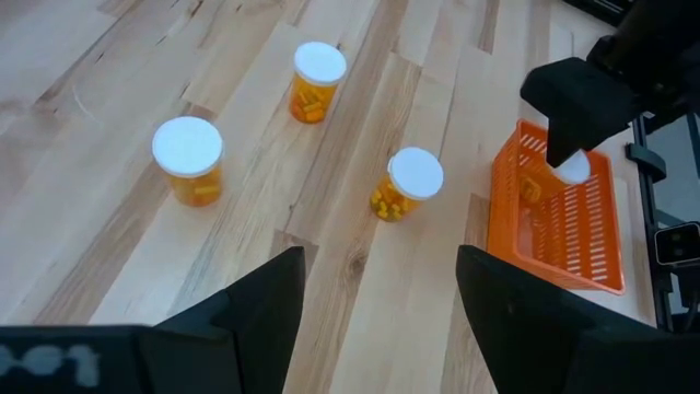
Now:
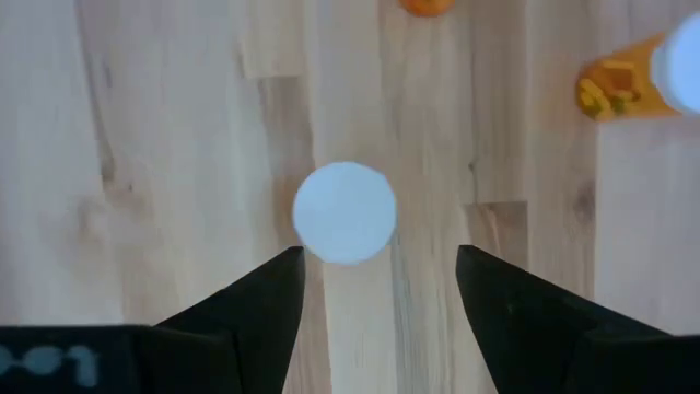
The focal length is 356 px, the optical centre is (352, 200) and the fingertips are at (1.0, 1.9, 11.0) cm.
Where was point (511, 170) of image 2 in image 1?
[316, 222]
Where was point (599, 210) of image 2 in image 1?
[365, 275]
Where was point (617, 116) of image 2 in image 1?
[389, 217]
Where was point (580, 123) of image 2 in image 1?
[368, 212]
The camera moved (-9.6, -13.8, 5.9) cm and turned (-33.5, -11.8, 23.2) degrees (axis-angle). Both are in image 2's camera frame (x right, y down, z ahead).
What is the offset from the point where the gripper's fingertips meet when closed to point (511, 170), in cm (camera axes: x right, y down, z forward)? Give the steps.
In image 1: (316, 222)
Lens distortion: small
Corrected for the turn = (316, 222) rotated by (33.5, 11.8, -23.2) degrees = (356, -1)
Shift in y = -1 − 170 = -171 px
Pixels from centre = -1 − 200 = -201 px
Depth = (focal length × move down − pixels from centre × move ahead) / shift = (356 × (-13.8) − (-201) × 5.9) / (-171) = (-4912.8 − (-1185.9)) / (-171) = -3726.9 / (-171) = 21.8 cm
Right of the camera = (x − centre x) × depth / focal length = (511 − 352) × 21.8 / 356 = 9.7 cm
Down from the camera = (y − centre y) × depth / focal length = (170 − 200) × 21.8 / 356 = -1.8 cm
From the fingertips = (right, down, depth) − fingertips = (9.7, -1.8, 21.8) − (1.0, 1.9, 11.0) = (8.7, -3.7, 10.8) cm
Between the fingers? no
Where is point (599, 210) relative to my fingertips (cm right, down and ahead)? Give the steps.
In image 1: (365, 275)
Lens distortion: small
Corrected for the turn = (365, 275) rotated by (33.5, 11.8, -23.2) degrees = (429, 34)
Shift in y = 34 − 210 = -176 px
Pixels from centre = 34 − 200 = -166 px
Depth = (focal length × move down − pixels from centre × move ahead) / shift = (356 × (-13.8) − (-166) × 5.9) / (-176) = (-4912.8 − (-979.4)) / (-176) = -3933.4 / (-176) = 22.3 cm
Right of the camera ≈ 15.7 cm
Down from the camera ≈ 0.7 cm
From the fingertips = (right, down, depth) − fingertips = (15.7, 0.7, 22.3) − (1.0, 1.9, 11.0) = (14.7, -1.2, 11.3) cm
Between the fingers? no
